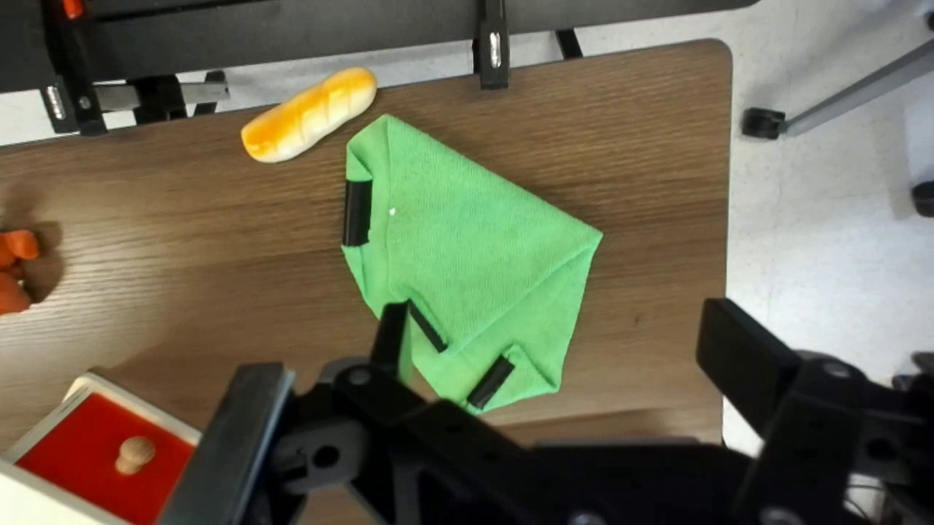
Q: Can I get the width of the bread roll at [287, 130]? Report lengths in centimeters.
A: 3.2 cm
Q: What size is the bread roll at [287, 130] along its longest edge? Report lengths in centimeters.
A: 10.2 cm
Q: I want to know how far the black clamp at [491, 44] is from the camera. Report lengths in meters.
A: 0.343 m
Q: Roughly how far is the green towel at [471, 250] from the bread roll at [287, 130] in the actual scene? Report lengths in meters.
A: 0.153 m
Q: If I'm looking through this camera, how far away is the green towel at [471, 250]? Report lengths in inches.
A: 15.6 in
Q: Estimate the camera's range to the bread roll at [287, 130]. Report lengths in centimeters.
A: 36.6 cm
